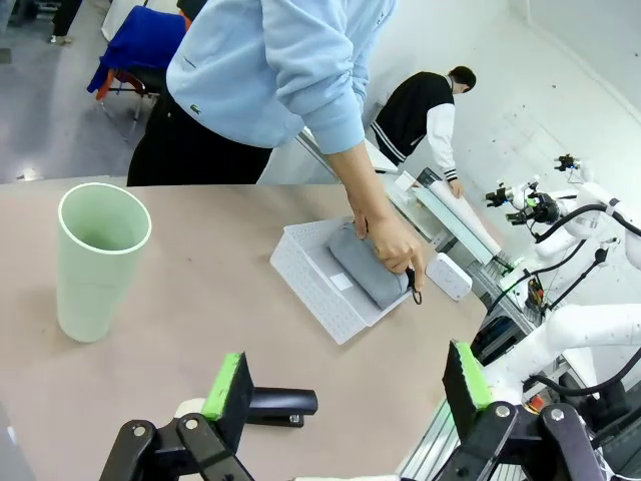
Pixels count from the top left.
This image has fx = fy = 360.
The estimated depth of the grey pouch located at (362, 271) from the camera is 73.3 centimeters.
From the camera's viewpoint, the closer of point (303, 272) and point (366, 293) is point (303, 272).
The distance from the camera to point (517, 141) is 266.4 centimeters.
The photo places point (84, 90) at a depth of 210.9 centimeters.
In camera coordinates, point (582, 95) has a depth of 225.5 centimeters.
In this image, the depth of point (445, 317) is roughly 87.6 centimeters.
